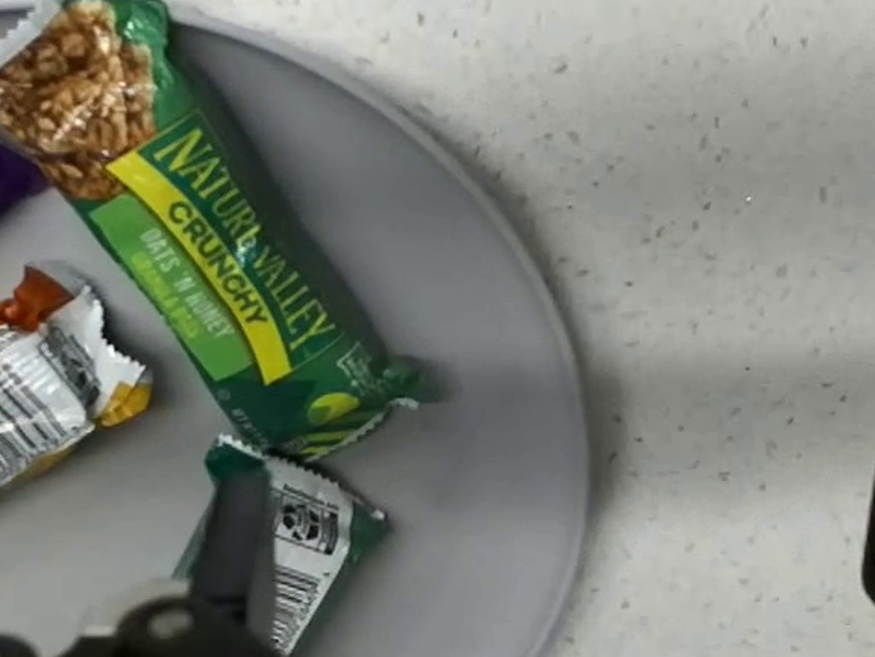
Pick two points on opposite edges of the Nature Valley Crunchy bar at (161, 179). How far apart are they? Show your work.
Actual size ≈ 13.1 cm
Edges: (41, 5), (344, 443)
Apparent size = √((344 − 41)² + (443 − 5)²) = 533 px
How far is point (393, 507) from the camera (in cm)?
32.1
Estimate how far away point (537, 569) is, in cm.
32.0
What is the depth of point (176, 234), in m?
0.26
